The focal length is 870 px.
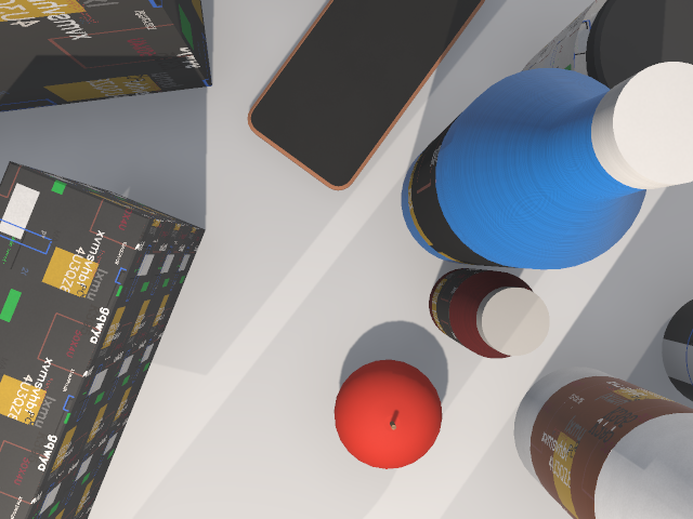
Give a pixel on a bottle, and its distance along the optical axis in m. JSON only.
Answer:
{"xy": [488, 313], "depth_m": 0.380}

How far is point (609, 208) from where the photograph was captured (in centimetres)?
28.4

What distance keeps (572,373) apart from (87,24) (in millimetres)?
316

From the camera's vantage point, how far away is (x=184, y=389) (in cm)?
50.9

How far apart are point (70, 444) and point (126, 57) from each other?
7.16 inches

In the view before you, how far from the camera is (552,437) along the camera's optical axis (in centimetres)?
43.8

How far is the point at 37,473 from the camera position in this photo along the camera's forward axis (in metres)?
0.34

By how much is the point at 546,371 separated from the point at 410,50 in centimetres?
20.4

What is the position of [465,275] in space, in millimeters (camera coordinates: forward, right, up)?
(452, 61, -8)

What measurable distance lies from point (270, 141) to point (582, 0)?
202mm

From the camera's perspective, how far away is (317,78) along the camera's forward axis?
50.2 centimetres

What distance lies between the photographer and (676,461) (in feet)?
1.06

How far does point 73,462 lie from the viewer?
0.39m

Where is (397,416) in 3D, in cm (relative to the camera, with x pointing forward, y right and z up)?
(45.8, 2.7, -8.3)

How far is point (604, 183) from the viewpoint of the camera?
0.791ft
